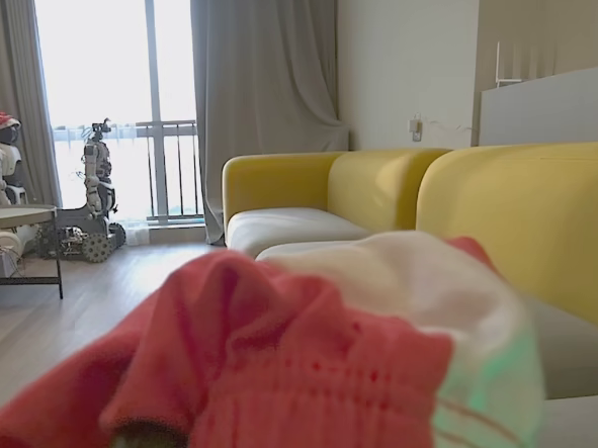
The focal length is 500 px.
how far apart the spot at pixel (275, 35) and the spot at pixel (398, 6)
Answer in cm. 124.4 cm
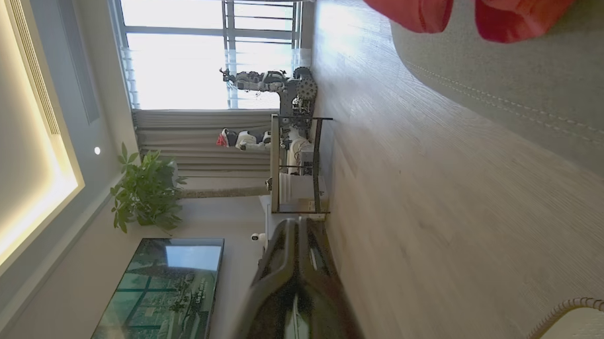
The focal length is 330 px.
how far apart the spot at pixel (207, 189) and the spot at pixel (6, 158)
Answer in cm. 162.7 cm
